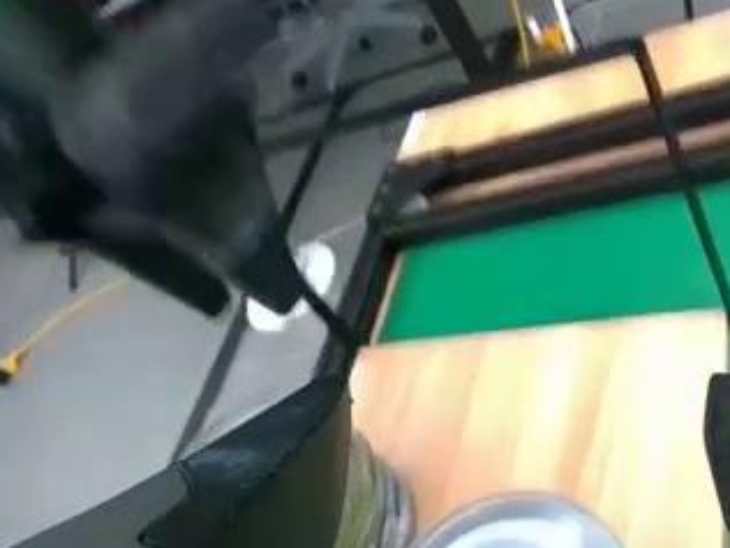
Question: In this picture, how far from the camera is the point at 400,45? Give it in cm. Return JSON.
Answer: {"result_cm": 254.3}

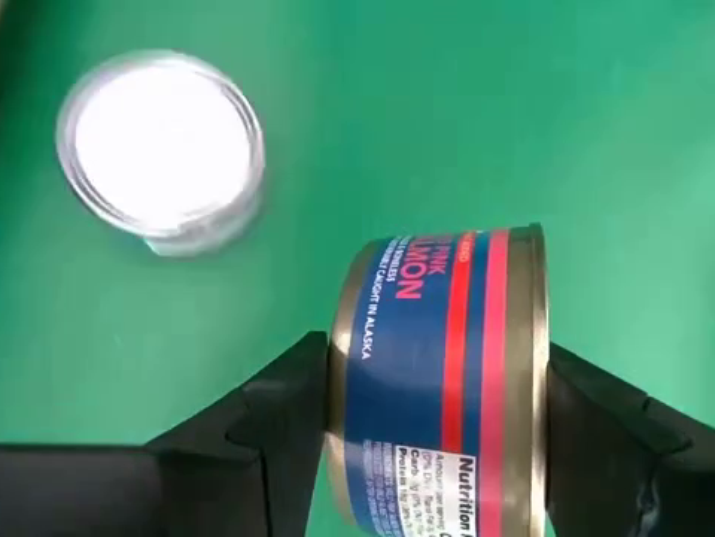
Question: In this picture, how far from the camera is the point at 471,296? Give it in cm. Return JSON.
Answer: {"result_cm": 9.6}

